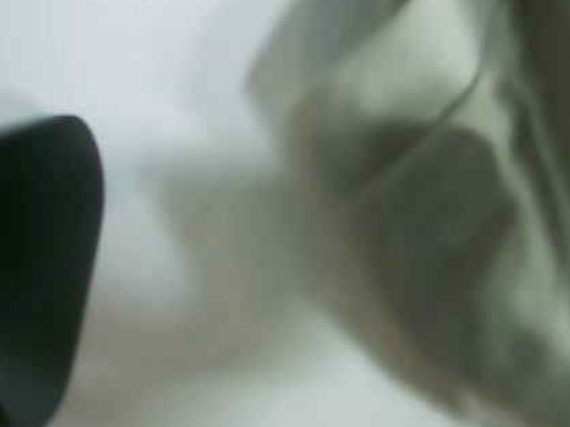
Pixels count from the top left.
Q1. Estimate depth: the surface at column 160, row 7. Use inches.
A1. approx. 5.4 inches

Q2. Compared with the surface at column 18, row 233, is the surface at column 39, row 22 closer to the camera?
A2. no

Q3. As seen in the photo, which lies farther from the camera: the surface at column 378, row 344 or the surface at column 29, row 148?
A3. the surface at column 378, row 344

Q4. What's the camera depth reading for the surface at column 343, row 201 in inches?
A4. approx. 5.3 inches

